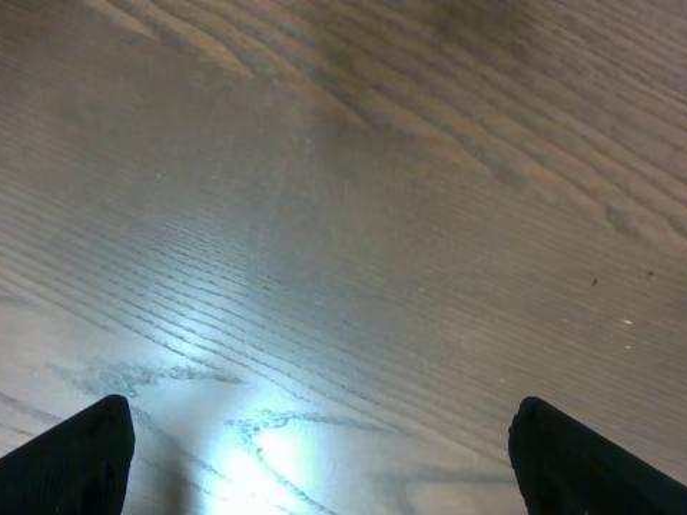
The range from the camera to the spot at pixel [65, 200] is 27.8 cm.
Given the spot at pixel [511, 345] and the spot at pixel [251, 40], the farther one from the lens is the spot at pixel [511, 345].
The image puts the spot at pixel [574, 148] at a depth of 30.3 cm.
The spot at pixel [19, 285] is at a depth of 28.3 cm.
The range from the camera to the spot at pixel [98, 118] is 27.3 cm.
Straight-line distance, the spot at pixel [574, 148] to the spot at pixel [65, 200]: 32.3 cm.
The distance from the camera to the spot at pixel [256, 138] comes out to 28.4 cm.
